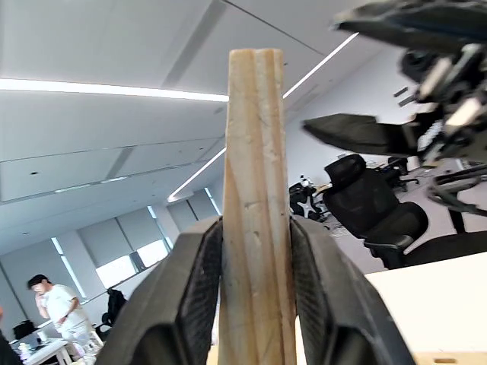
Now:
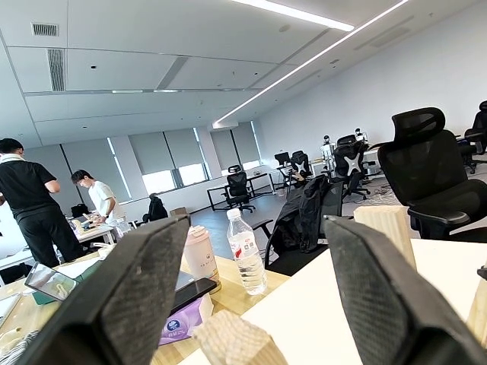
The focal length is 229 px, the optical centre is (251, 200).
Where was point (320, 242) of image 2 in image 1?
hidden
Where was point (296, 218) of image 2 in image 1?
hidden
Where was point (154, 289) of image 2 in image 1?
on the gripper
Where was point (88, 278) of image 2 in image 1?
on the gripper
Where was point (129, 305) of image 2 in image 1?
on the gripper
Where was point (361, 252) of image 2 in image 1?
on the gripper
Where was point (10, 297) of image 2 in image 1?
out of view
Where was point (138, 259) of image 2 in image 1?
on the gripper
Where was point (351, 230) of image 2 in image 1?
on the gripper
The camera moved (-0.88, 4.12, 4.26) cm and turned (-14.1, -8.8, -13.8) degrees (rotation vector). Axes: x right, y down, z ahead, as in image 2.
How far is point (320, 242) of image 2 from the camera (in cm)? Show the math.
Match in image 1: hidden, so can't triangulate
Estimated depth ≈ 130.2 cm
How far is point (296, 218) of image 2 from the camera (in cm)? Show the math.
Match in image 1: hidden, so can't triangulate
Estimated depth ≈ 132.3 cm
